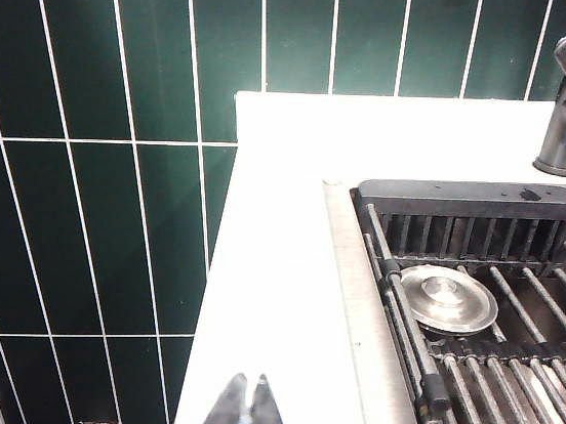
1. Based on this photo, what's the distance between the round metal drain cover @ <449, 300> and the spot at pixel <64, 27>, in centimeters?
~47.3 centimeters.
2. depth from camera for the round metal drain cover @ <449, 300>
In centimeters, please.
~37.5 centimeters.
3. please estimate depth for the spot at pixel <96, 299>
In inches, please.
~26.2 inches.
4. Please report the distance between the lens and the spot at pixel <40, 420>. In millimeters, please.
~775 millimeters.
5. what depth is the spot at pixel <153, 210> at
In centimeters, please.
~60.1 centimeters.
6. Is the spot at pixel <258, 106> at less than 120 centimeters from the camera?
Yes.
